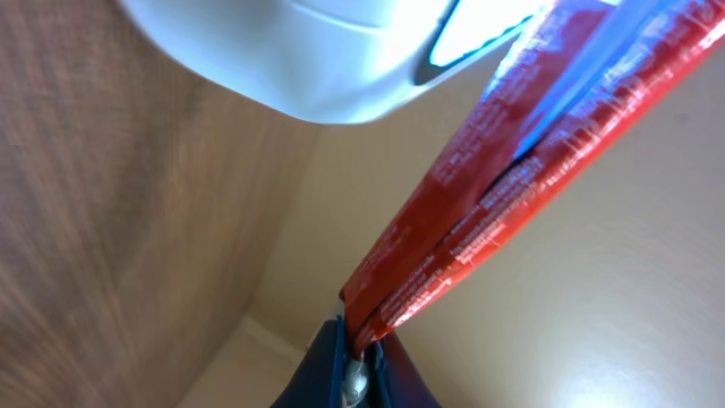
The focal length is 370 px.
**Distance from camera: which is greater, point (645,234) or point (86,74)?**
point (645,234)

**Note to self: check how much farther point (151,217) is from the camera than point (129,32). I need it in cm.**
around 6.8 cm

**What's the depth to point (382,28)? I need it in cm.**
around 6.5 cm

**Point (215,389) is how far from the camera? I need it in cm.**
around 59.8 cm

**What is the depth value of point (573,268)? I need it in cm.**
around 30.8 cm

